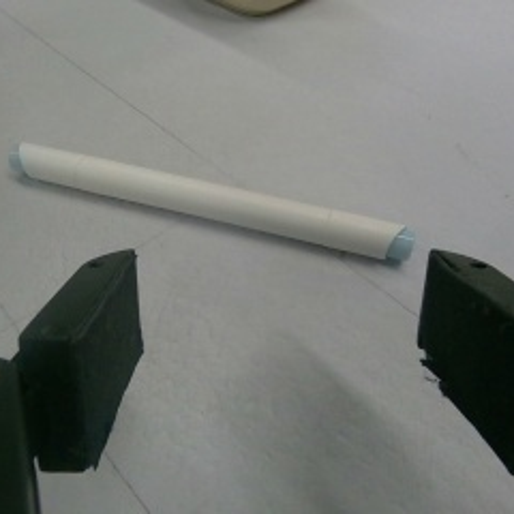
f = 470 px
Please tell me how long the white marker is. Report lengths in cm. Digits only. 14.6
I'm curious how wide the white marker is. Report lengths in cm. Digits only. 1.2
